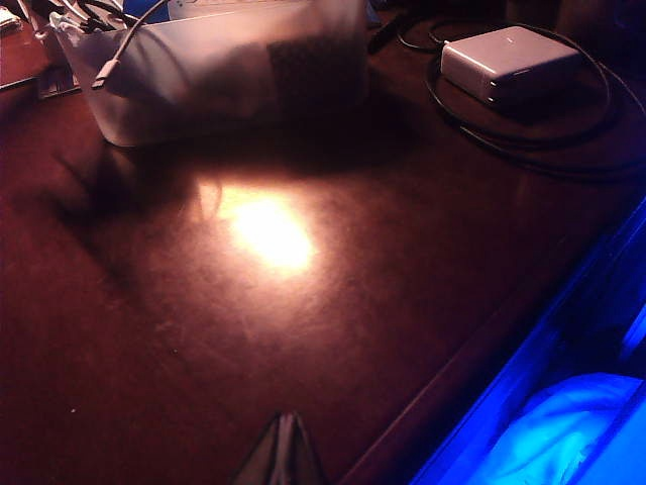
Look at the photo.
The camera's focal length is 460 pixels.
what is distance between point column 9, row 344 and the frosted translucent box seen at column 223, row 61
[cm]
22.1
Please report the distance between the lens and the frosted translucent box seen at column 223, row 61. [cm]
32.7
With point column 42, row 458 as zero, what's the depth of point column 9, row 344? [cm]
4.4
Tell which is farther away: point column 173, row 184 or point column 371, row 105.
point column 371, row 105
